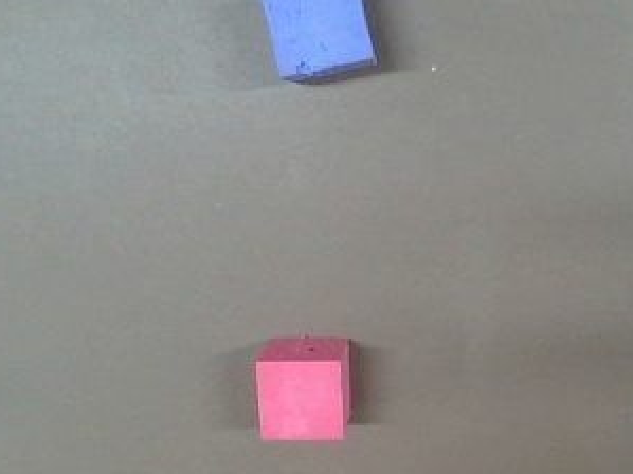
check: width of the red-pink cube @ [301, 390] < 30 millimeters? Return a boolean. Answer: false
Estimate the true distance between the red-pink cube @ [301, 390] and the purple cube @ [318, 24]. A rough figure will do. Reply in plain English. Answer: The 3D distance between the red-pink cube @ [301, 390] and the purple cube @ [318, 24] comes to 243 millimeters.
